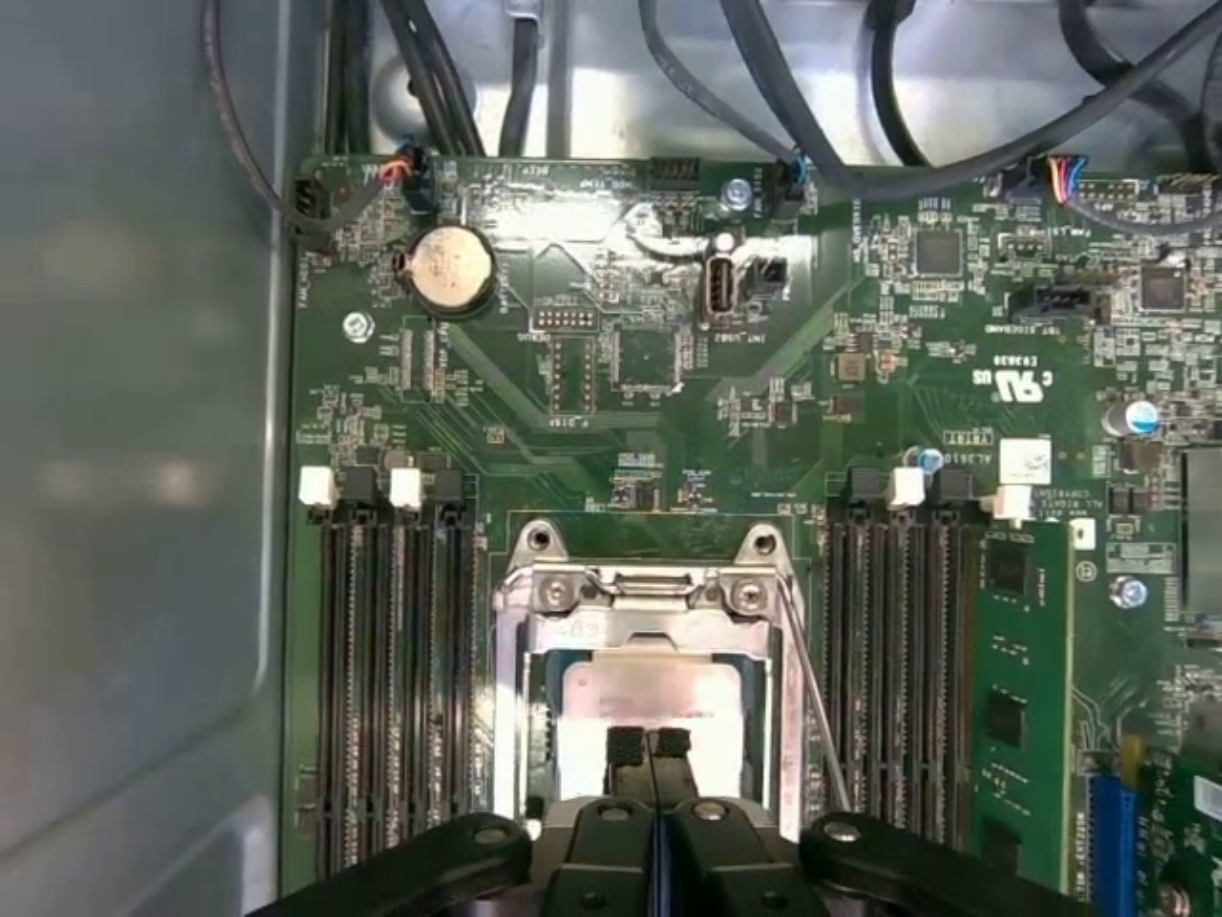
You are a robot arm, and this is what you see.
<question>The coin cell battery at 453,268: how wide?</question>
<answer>Probably around 2.4 centimeters.</answer>
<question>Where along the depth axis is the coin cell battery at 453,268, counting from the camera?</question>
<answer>The coin cell battery at 453,268 sits about 18.4 centimeters away.</answer>
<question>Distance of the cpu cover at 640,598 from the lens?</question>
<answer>18.2 centimeters.</answer>
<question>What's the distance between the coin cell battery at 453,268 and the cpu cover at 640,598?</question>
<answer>Just about 9.2 centimeters.</answer>
